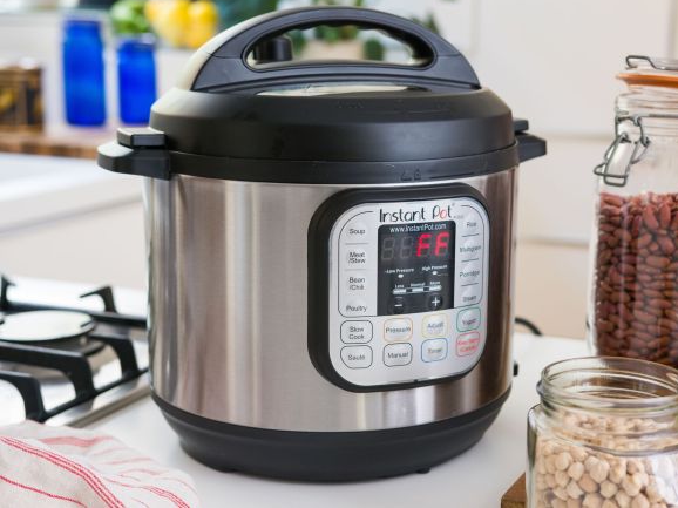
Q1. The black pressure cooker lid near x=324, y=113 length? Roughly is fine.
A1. About 28 cm.

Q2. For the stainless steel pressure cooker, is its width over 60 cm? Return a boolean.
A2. False

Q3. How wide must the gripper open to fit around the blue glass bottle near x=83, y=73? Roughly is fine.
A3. About 7 cm.

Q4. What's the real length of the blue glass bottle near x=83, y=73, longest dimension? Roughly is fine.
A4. About 17 cm.

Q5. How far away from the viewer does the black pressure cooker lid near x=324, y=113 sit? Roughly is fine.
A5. About 100 cm.

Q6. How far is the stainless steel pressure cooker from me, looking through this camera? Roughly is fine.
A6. About 100 cm.

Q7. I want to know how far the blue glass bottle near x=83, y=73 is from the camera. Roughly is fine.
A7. About 258 cm.

